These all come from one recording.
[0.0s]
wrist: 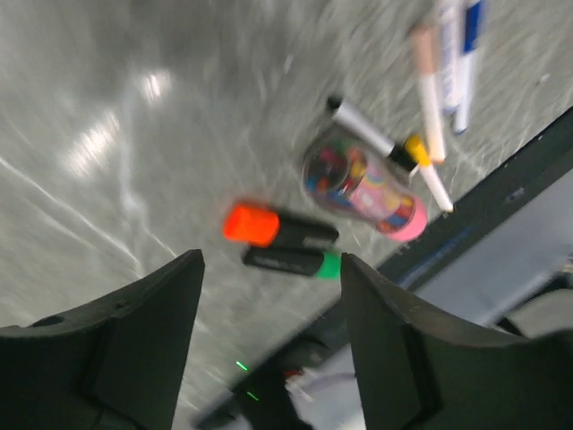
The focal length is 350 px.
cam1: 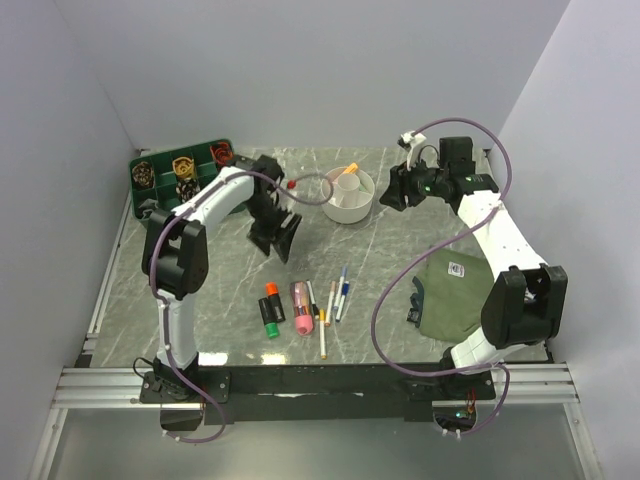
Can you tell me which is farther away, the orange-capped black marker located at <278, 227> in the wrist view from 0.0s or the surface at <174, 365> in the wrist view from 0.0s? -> the orange-capped black marker located at <278, 227> in the wrist view from 0.0s
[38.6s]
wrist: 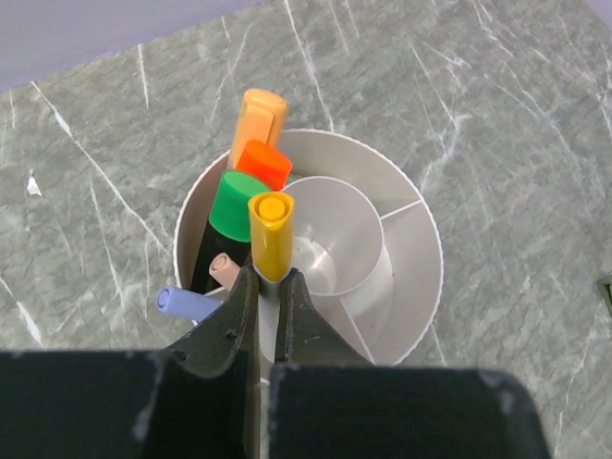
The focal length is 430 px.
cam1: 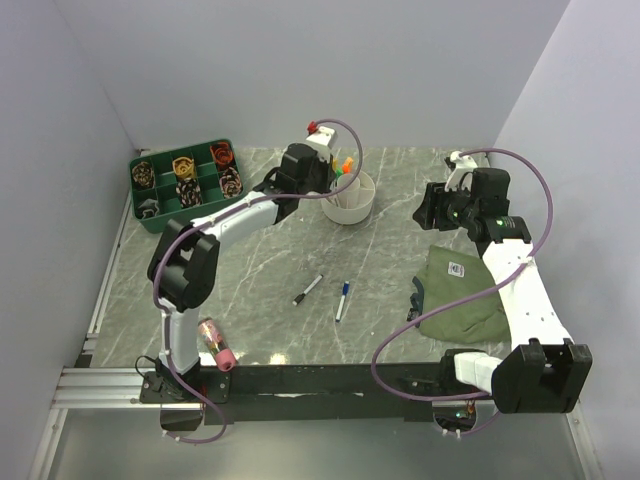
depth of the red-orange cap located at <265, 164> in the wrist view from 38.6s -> approximately 20.8 cm
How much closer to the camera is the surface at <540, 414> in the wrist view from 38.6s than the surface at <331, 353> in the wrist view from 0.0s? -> 16.8 cm
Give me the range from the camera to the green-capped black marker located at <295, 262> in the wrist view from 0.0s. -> approximately 29.4 cm
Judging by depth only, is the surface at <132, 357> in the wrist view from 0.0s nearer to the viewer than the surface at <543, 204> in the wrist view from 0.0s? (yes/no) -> yes
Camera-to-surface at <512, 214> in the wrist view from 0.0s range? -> approximately 44.5 cm
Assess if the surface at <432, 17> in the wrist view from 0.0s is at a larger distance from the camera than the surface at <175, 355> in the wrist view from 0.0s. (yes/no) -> yes
